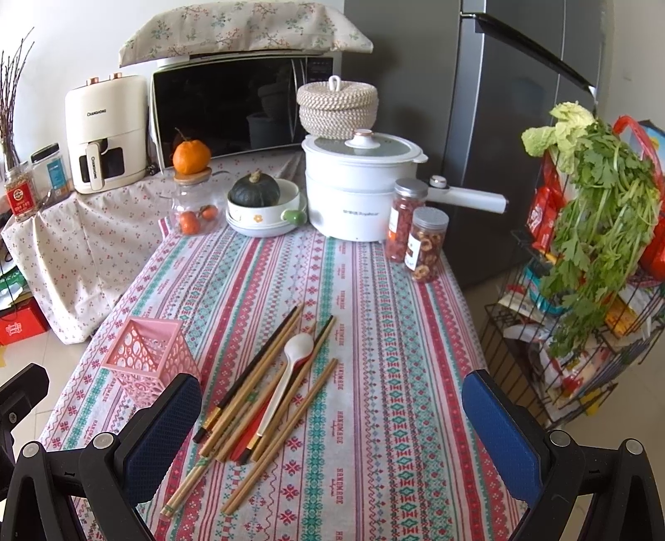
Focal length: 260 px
the spot at pixel <538, 197> or the spot at pixel <111, 104> nearer to camera
[A] the spot at pixel <538, 197> [B] the spot at pixel <111, 104>
A
Depth estimate for the spot at pixel <335, 423>, please.
[A] 0.157 m [B] 0.323 m [C] 0.665 m
B
which is deeper the spot at pixel <291, 297> or the spot at pixel <420, 99>
[A] the spot at pixel <291, 297> [B] the spot at pixel <420, 99>
B
Where along the depth axis is the spot at pixel <242, 459>, counting from the camera?
[A] 0.196 m [B] 0.139 m [C] 0.276 m
C
Distance of the spot at pixel <538, 197> relative to the spot at pixel <111, 104>?
[A] 0.308 m [B] 0.175 m [C] 0.946 m [D] 0.539 m
C
Estimate how far the spot at pixel <242, 459> lies from the spot at pixel <291, 297> in the physical scene.
[A] 0.270 m [B] 0.432 m [C] 0.169 m [D] 0.106 m
A
Guess how far the spot at pixel <470, 242> is from the lens.
[A] 1.649 m [B] 0.829 m [C] 3.280 m
B
Between the spot at pixel <470, 242> and the spot at pixel <335, 423>, how far is it?
[A] 1.439 m [B] 2.969 m [C] 0.697 m
C
